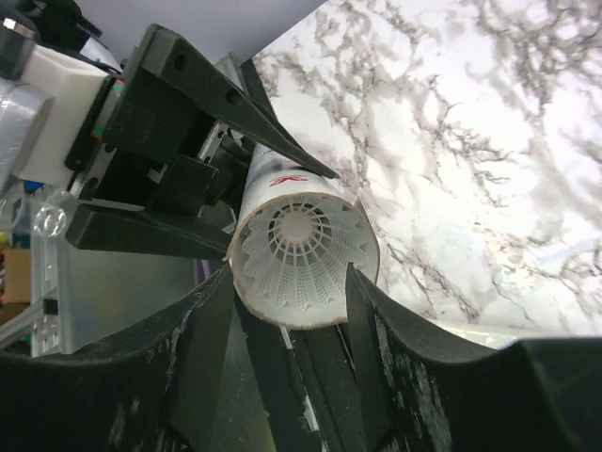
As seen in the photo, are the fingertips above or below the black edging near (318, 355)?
Above

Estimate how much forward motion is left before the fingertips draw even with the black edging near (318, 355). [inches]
Approx. 3.5 inches

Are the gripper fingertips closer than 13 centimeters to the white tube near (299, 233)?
Yes

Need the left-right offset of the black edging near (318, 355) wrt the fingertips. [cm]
Right: 2.5 centimeters

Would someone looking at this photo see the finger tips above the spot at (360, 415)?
Yes

